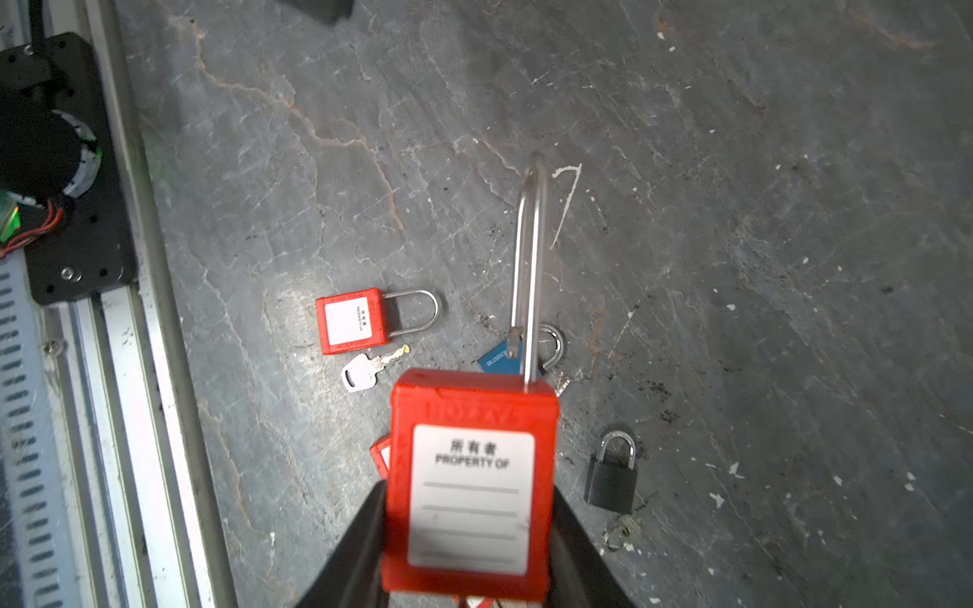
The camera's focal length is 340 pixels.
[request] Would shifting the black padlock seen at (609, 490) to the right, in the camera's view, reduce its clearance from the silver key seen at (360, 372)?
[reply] no
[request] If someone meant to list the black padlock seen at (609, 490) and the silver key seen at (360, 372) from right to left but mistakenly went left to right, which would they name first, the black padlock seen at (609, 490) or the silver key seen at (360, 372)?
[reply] the silver key
